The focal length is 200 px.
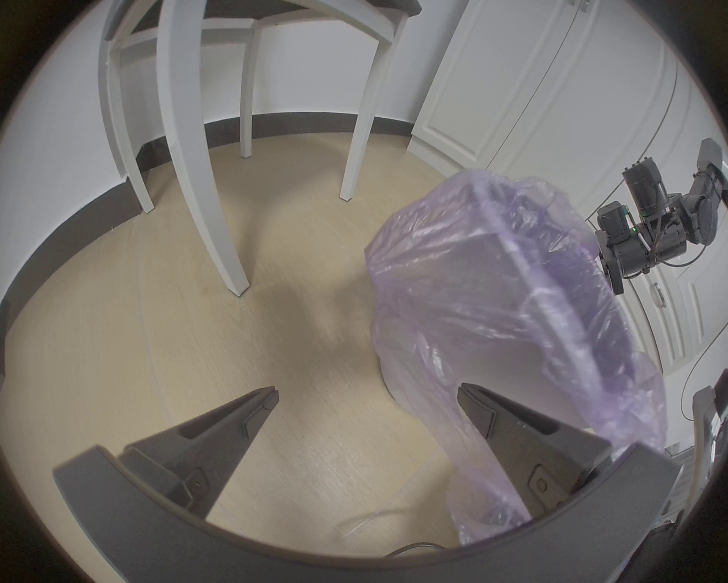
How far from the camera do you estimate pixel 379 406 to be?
0.794 ft

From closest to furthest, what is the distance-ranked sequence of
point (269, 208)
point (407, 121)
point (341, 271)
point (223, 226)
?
point (223, 226) → point (341, 271) → point (269, 208) → point (407, 121)

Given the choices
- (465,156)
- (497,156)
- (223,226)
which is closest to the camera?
(223,226)

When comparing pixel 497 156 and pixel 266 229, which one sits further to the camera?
pixel 497 156

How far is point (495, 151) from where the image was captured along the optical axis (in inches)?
21.46

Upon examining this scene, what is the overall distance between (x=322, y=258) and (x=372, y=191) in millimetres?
296

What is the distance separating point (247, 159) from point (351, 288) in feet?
1.770

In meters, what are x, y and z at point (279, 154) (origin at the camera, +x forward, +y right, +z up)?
(0.522, -0.269, 0.445)

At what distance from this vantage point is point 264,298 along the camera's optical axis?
0.278 meters

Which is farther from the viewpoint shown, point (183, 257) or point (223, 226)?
point (183, 257)

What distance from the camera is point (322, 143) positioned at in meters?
0.642

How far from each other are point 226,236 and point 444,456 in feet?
1.317

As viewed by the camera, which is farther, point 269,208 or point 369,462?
point 269,208

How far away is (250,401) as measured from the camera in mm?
73

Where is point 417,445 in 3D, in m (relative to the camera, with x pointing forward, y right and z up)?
(0.224, 0.076, -0.210)

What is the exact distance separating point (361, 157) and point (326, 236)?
19.9cm

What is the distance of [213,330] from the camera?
0.761ft

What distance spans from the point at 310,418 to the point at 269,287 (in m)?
0.197

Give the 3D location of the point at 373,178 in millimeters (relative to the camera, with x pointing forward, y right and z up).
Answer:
(562, 33, 356)

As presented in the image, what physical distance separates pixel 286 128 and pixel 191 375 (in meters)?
0.861

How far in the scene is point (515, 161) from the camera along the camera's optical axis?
1.669ft

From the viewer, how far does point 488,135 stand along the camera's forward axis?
0.528 metres

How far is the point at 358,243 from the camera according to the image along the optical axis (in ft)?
1.279
